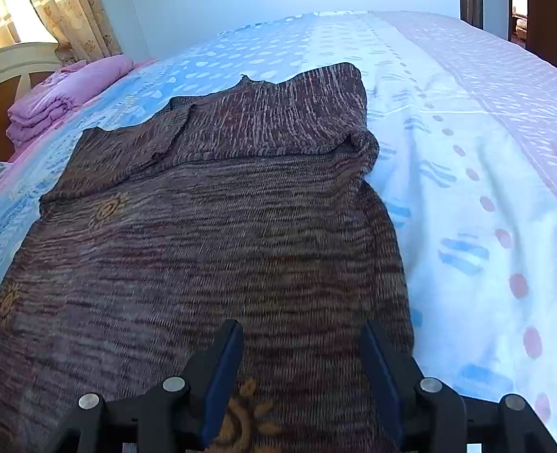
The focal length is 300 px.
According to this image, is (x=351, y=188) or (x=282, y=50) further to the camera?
(x=282, y=50)

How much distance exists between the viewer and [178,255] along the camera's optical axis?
176mm

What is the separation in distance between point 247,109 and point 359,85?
12.3 cm

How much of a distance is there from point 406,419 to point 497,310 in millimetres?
92

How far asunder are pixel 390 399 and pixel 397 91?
32.0 cm

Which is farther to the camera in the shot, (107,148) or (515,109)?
(107,148)

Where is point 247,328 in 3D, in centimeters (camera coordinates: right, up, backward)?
(-1.5, -4.8, -13.4)

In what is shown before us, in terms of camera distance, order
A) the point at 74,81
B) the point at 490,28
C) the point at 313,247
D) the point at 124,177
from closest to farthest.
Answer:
the point at 313,247
the point at 124,177
the point at 74,81
the point at 490,28

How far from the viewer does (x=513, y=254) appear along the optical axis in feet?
0.408

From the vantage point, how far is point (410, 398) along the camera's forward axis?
0.060 metres

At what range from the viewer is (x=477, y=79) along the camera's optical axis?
30.2 cm

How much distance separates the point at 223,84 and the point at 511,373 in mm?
494

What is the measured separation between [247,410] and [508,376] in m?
0.118

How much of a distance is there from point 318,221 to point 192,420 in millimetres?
127

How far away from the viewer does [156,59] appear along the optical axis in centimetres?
115.4

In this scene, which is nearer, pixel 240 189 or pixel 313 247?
pixel 313 247

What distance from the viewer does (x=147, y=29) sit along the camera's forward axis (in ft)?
5.971

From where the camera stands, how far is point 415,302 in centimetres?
12.4

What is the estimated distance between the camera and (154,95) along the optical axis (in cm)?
53.1

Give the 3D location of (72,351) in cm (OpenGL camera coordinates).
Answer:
(-13.4, -7.5, -14.4)

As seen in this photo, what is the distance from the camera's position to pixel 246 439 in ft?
0.332

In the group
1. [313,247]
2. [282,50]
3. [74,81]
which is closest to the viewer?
[313,247]

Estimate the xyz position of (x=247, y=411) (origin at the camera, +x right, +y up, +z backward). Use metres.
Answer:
(-0.014, -0.078, -0.108)
